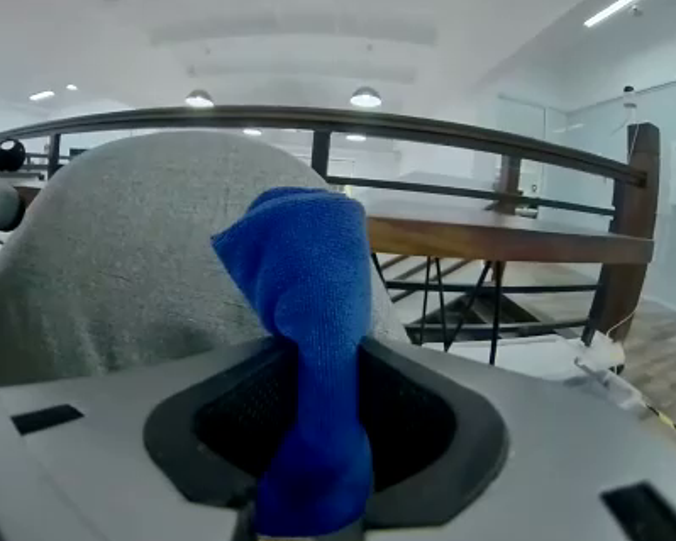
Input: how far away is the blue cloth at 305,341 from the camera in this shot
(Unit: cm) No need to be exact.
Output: 9 cm
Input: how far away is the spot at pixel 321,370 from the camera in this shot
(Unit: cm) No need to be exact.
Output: 9 cm
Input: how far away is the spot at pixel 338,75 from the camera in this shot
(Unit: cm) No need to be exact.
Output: 440 cm
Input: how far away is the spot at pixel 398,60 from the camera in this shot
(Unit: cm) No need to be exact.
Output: 381 cm
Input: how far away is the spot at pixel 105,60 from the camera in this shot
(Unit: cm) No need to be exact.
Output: 277 cm
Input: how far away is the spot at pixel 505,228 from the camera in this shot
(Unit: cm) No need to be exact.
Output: 19 cm
